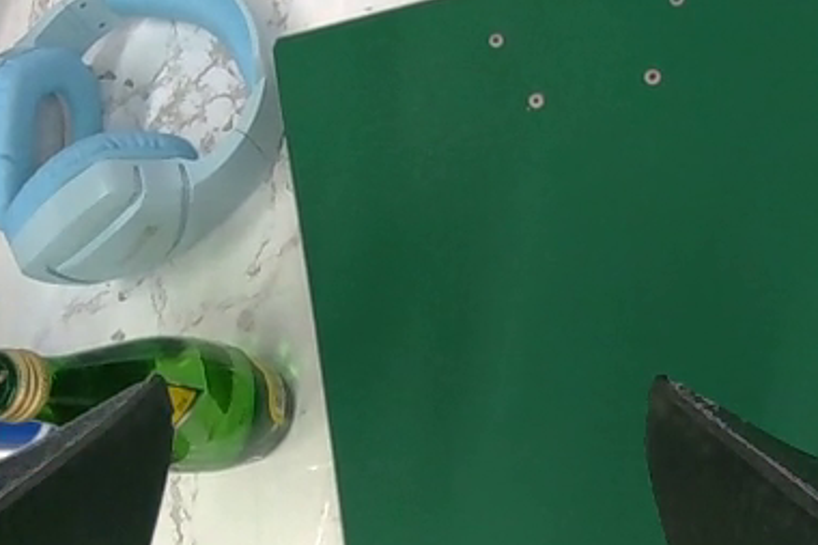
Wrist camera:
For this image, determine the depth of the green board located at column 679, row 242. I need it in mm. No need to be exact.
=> 378mm
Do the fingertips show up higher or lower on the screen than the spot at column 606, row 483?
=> higher
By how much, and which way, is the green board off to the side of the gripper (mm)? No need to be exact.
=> right by 122mm
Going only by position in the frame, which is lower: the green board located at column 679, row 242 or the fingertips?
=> the fingertips
